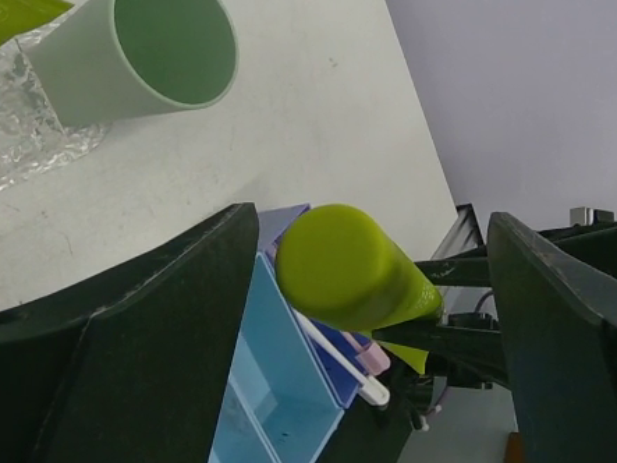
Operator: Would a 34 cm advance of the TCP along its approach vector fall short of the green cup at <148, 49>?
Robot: No.
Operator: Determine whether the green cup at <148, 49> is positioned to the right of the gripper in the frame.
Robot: No.
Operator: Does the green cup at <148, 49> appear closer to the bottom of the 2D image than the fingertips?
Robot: No.
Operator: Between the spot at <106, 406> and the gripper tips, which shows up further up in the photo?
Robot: The gripper tips.
